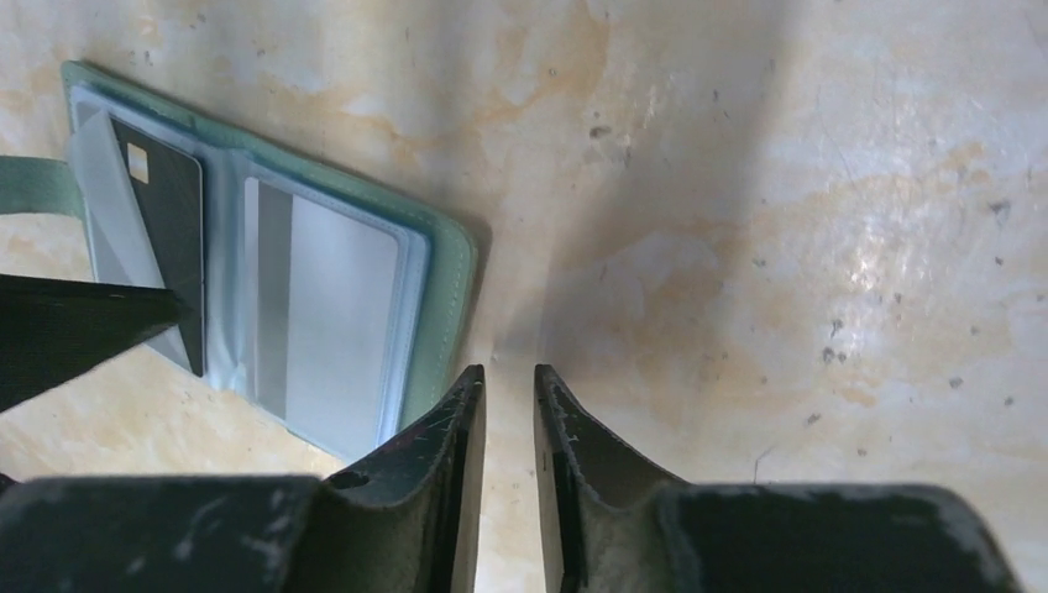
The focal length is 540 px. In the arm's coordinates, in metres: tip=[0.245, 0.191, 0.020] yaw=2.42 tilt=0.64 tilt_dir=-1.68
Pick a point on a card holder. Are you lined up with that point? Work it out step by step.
Card holder: at (336, 262)
Going straight down, the gripper lands at: (519, 363)
Error right in the picture ≈ -0.053 m
Error up in the picture ≈ 0.027 m
Picture right, in the arm's axes = (cos(yaw), sin(yaw)) = (cos(2.42), sin(2.42)) = (-0.751, 0.661)
Picture up, in the arm's axes = (-sin(yaw), cos(yaw)) = (-0.661, -0.751)
Move = error right × picture right + error up × picture up = -0.053 × (-0.751, 0.661) + 0.027 × (-0.661, -0.751) = (0.022, -0.055) m
Target = tip + move = (0.245, 0.191) + (0.022, -0.055) = (0.267, 0.136) m
Length of the move = √(0.022² + (-0.055)²) = 0.059 m
Lined up (within 0.02 m)? 0.059 ≥ 0.02, so no
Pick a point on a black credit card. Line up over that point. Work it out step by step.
Black credit card: at (164, 173)
Going straight down, the gripper lands at: (519, 363)
Error right in the picture ≈ -0.112 m
Error up in the picture ≈ 0.049 m
Picture right, in the arm's axes = (cos(yaw), sin(yaw)) = (cos(2.42), sin(2.42)) = (-0.751, 0.661)
Picture up, in the arm's axes = (-sin(yaw), cos(yaw)) = (-0.661, -0.751)
Move = error right × picture right + error up × picture up = -0.112 × (-0.751, 0.661) + 0.049 × (-0.661, -0.751) = (0.052, -0.111) m
Target = tip + move = (0.245, 0.191) + (0.052, -0.111) = (0.297, 0.080) m
Length of the move = √(0.052² + (-0.111)²) = 0.123 m
Lined up already (within 0.02 m)? 0.123 ≥ 0.02, so no
